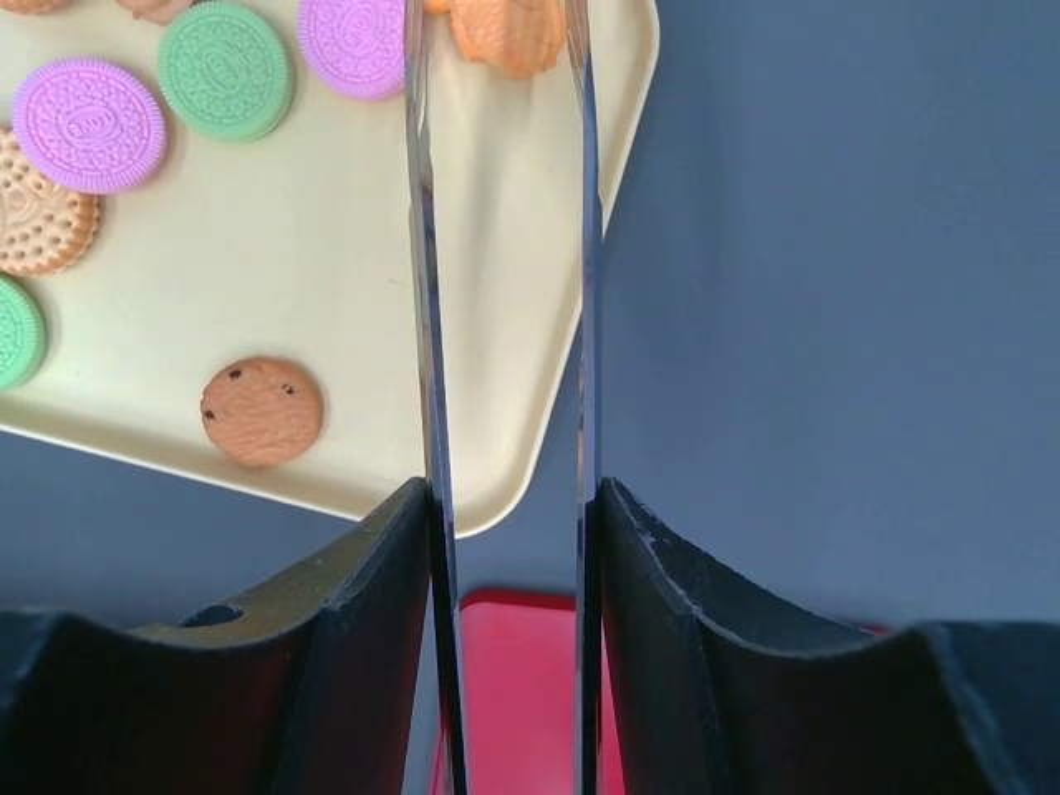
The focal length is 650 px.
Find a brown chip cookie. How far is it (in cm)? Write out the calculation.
Position in the image: (262, 411)
Opposite edges: (201, 412), (323, 412)
Size in the image = 323 - 201 = 122 px
True size ≈ 4.5 cm
Depth = focal length × true size / size in the image = 650 × 4.5 / 122 = 24.0 cm
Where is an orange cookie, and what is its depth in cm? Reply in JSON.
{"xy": [507, 32], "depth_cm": 21.4}
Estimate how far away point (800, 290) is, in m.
0.25
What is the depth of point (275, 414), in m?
0.24
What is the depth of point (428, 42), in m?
0.23
